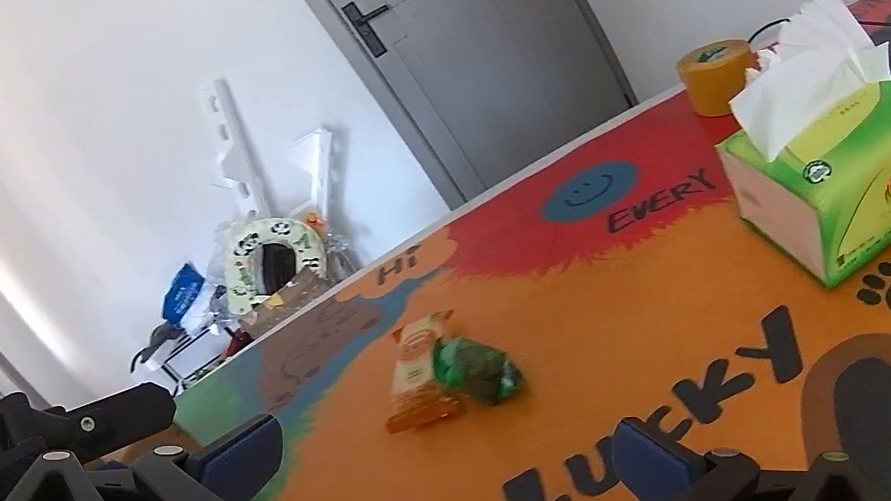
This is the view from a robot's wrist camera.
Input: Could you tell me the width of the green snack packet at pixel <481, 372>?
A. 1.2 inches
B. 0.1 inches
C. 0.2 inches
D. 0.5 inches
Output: A. 1.2 inches
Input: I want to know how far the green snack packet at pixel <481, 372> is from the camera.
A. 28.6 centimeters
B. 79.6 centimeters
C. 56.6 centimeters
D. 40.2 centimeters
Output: A. 28.6 centimeters
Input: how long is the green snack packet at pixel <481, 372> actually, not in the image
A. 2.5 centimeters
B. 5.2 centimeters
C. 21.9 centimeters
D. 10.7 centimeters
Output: B. 5.2 centimeters
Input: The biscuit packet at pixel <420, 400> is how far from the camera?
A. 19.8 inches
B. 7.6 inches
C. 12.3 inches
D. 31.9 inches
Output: C. 12.3 inches
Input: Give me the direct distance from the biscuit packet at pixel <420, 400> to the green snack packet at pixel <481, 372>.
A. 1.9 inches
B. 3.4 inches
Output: A. 1.9 inches
